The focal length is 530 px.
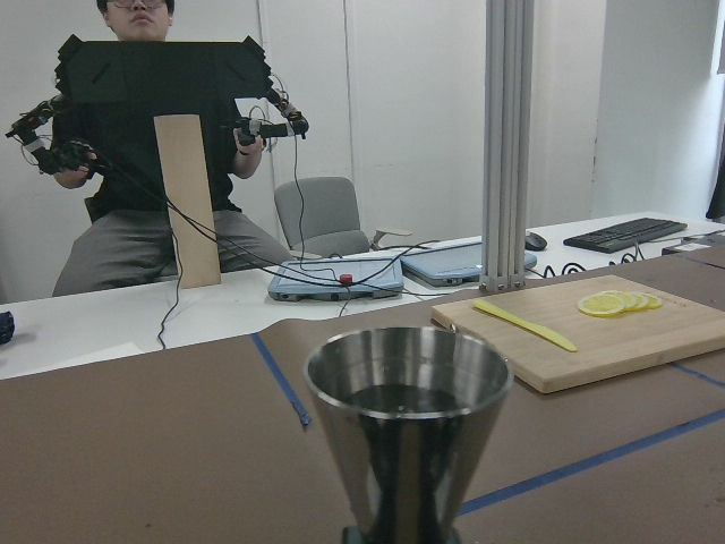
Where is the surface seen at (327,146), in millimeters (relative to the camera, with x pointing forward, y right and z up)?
(2615, -174, 636)

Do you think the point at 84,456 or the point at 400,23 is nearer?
the point at 84,456

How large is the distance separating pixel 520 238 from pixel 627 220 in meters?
1.122

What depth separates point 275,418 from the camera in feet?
1.688

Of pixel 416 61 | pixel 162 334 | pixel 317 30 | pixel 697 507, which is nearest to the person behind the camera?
pixel 697 507

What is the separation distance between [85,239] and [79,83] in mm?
527

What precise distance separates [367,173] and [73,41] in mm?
1782

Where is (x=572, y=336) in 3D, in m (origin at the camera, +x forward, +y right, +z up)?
(0.636, 0.253, -0.074)

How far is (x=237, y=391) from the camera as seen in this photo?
0.570 meters

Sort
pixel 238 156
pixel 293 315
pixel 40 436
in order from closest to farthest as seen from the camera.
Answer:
pixel 40 436 → pixel 293 315 → pixel 238 156

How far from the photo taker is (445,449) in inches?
6.60

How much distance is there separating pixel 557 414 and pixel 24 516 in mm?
457

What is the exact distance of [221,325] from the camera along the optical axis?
3.434ft

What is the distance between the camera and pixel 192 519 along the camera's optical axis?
38.4 centimetres

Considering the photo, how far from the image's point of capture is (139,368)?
2.072 feet

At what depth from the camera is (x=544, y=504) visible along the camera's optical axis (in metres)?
0.386

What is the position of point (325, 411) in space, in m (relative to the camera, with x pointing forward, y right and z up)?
(0.180, -0.013, -0.047)

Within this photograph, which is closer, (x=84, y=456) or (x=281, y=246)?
(x=84, y=456)

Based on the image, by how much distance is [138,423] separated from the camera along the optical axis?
1.684 ft

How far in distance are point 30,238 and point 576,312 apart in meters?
2.213

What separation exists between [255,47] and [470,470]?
3.882 feet

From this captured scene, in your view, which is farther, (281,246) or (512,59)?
(281,246)

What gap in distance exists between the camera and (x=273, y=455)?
457 mm
